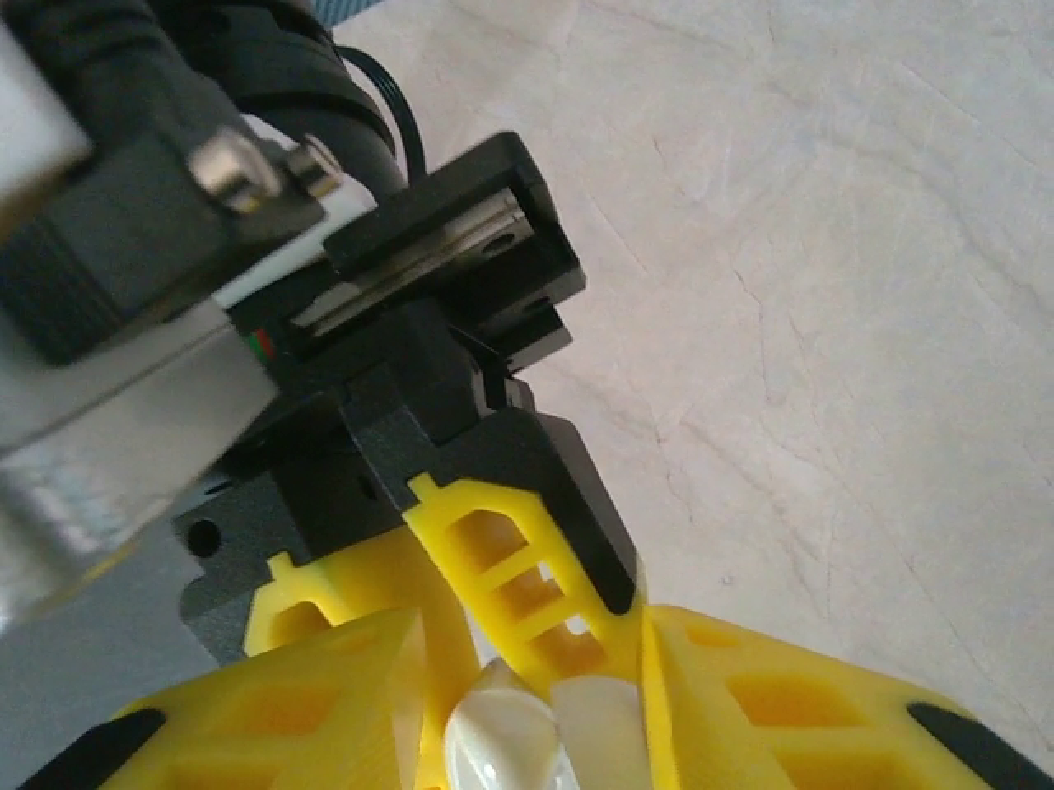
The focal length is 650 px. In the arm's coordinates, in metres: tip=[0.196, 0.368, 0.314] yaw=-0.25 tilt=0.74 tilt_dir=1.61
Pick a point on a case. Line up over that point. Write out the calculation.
Case: at (592, 734)
Spot straight below the gripper: (544, 633)
Gap right in the image ~ 0.008 m
Gap up in the image ~ -0.012 m
Image right, in the arm's axes = (cos(yaw), sin(yaw)) = (cos(-0.25), sin(-0.25)) = (0.969, -0.247)
Image up, in the arm's axes = (-sin(yaw), cos(yaw)) = (0.247, 0.969)
Move = gap right * image right + gap up * image up = 0.008 * (0.969, -0.247) + (-0.012) * (0.247, 0.969) = (0.005, -0.014) m
Goal = tip + move = (0.196, 0.368) + (0.005, -0.014) = (0.201, 0.354) m
Distance to move = sqrt(0.005**2 + (-0.014)**2) = 0.015 m
Already lined up (within 0.02 m)? 0.015 < 0.02, so yes
